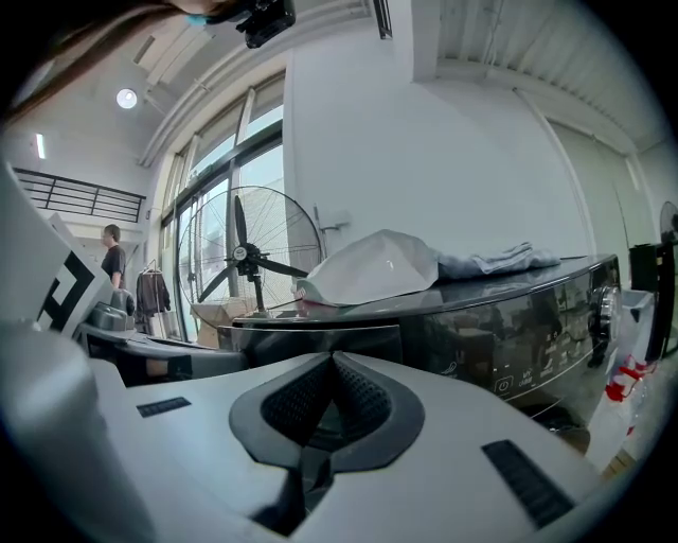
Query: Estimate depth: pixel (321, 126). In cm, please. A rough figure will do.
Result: 91
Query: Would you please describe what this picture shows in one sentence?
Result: A fisheye view past a gripper's dark, textured jaws shows a glossy black appliance with a control panel and cloth on top, in a white-walled room with a large fan, tall windows and a person in the background.
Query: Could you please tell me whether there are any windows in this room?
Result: Yes, there are.
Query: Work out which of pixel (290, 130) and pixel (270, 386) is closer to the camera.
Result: pixel (270, 386)
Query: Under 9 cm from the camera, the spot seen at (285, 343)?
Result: no
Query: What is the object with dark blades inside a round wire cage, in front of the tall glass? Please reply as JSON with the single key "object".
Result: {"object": "fan"}
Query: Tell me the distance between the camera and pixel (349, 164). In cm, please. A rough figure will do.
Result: 86
